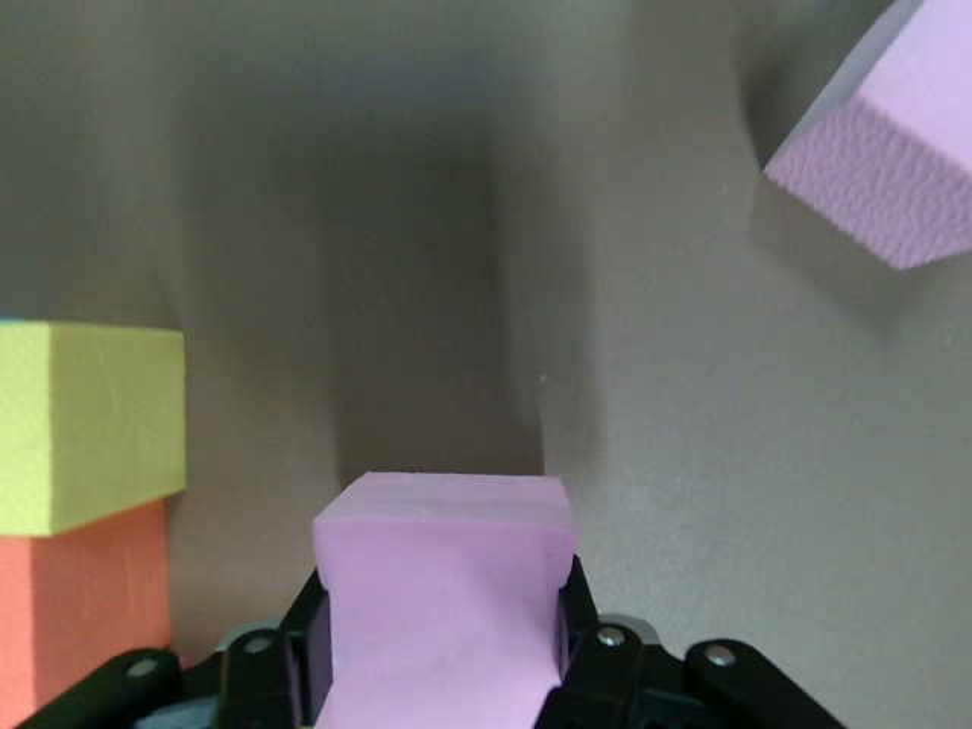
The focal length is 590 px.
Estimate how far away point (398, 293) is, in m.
0.218
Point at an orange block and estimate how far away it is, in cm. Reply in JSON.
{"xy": [67, 609], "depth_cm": 17.5}
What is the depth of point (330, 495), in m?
0.220
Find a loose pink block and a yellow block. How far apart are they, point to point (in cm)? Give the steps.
Loose pink block: pixel (889, 143), depth ≈ 15.6 cm
Yellow block: pixel (82, 424), depth ≈ 17.3 cm
Gap in the image plane ≈ 24.1 cm
Depth gap = 17.3 − 15.6 = 1.7 cm
Total distance = √(gap in the image plane² + depth gap²) = √(24.1² + 1.7²) = 24.2 cm
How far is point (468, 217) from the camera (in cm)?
21.6
